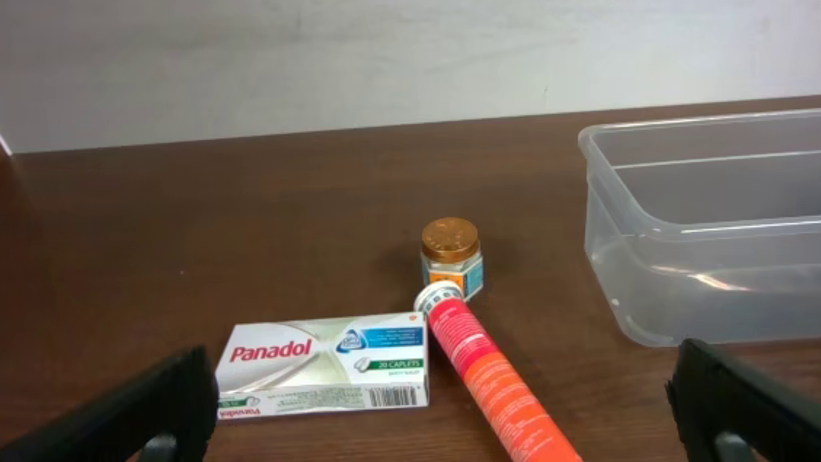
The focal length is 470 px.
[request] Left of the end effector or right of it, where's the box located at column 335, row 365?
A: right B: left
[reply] B
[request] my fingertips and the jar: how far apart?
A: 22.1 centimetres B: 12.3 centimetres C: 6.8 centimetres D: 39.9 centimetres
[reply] A
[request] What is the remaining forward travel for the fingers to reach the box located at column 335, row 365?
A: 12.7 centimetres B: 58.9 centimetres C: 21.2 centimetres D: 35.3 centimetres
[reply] A
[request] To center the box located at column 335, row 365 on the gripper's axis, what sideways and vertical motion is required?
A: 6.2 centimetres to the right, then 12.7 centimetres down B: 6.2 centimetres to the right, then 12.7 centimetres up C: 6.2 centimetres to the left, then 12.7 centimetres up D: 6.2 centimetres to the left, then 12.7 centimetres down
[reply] D
